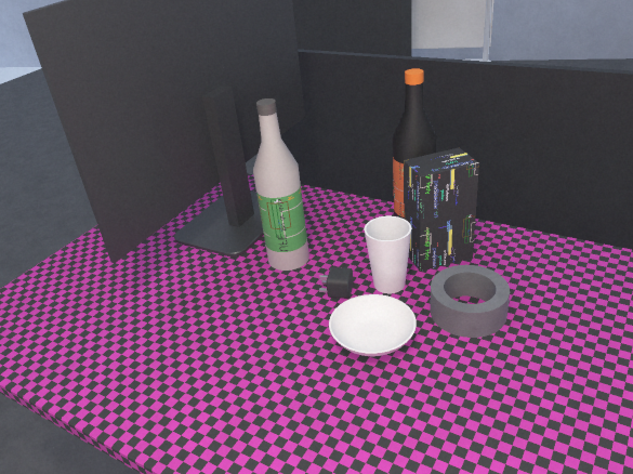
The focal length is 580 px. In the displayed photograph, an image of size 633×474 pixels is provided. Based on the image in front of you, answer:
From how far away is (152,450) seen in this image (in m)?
0.74

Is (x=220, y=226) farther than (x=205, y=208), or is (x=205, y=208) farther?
(x=205, y=208)

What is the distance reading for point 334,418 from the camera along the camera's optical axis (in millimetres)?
755

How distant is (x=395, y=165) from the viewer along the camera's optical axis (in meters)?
1.03

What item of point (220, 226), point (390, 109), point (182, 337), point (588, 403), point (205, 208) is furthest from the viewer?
point (390, 109)

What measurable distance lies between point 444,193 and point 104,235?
535 mm

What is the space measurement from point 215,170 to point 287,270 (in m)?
0.24

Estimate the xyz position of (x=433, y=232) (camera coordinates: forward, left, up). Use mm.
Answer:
(959, -193, 8)

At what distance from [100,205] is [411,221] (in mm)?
499

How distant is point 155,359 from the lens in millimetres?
876

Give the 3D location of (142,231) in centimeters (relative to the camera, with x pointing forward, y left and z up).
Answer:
(95.3, 28.9, 1.0)

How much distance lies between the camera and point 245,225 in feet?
3.80

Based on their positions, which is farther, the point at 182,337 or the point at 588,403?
the point at 182,337

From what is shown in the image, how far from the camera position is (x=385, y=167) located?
156.3 cm

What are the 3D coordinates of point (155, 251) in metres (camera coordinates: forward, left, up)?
(1.127, 0.316, -0.029)

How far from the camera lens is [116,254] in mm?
912

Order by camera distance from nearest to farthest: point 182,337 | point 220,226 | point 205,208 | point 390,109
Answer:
1. point 182,337
2. point 220,226
3. point 205,208
4. point 390,109

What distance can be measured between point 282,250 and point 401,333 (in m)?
0.27

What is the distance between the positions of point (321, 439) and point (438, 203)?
0.41 m

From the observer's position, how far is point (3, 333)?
0.96 meters

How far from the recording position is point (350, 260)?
1.04 metres

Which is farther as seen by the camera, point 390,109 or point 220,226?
point 390,109

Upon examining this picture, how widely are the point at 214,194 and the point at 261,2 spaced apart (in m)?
0.42
